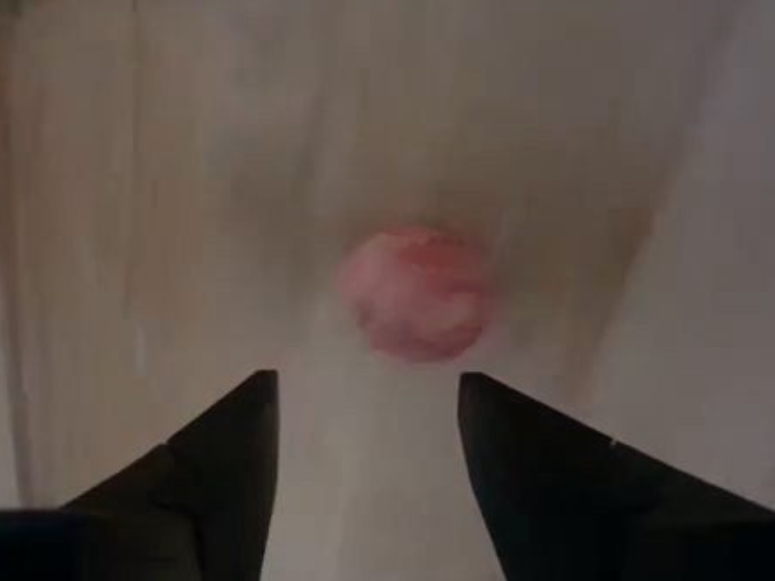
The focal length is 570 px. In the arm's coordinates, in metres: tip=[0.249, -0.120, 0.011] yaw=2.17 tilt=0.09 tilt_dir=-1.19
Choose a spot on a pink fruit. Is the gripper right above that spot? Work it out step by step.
Pink fruit: pixel (416, 290)
Going straight down, the gripper lands at: (371, 348)
Error right in the picture ~ 0.009 m
Error up in the picture ~ 0.019 m
Picture right, in the arm's axes = (cos(yaw), sin(yaw)) = (cos(2.17), sin(2.17)) = (-0.564, 0.826)
Picture up, in the arm's axes = (-sin(yaw), cos(yaw)) = (-0.826, -0.564)
Move = error right * picture right + error up * picture up = 0.009 * (-0.564, 0.826) + 0.019 * (-0.826, -0.564) = (-0.021, -0.003) m
New position = tip + move = (0.249, -0.120) + (-0.021, -0.003) = (0.228, -0.123) m
Length of the move = sqrt((-0.021)**2 + (-0.003)**2) = 0.021 m
Lined up (within 0.02 m)? 0.021 >= 0.02, so no
